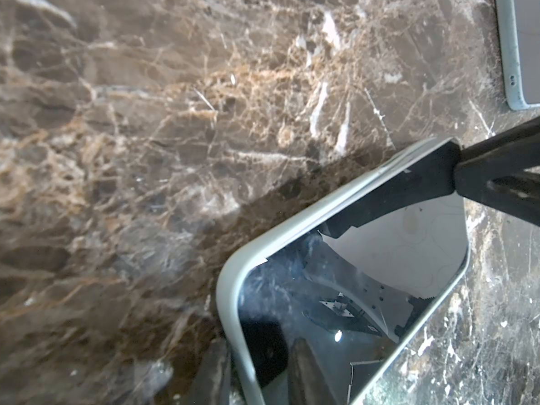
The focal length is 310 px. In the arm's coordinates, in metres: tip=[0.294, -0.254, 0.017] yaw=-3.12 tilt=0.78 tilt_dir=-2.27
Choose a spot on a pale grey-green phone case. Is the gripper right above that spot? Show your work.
Pale grey-green phone case: at (227, 288)
Spot straight below the gripper: (255, 359)
Gap right in the image ~ -0.010 m
Gap up in the image ~ 0.021 m
Image right, in the arm's axes = (cos(yaw), sin(yaw)) = (cos(-3.12), sin(-3.12)) = (-1.000, -0.022)
Image up, in the arm's axes = (-sin(yaw), cos(yaw)) = (0.022, -1.000)
Move = gap right * image right + gap up * image up = -0.010 * (-1.000, -0.022) + 0.021 * (0.022, -1.000) = (0.010, -0.021) m
New position = tip + move = (0.294, -0.254) + (0.010, -0.021) = (0.304, -0.275) m
Distance to move = sqrt(0.010**2 + (-0.021)**2) = 0.023 m
Lined up (within 0.02 m)? 0.023 >= 0.02, so no
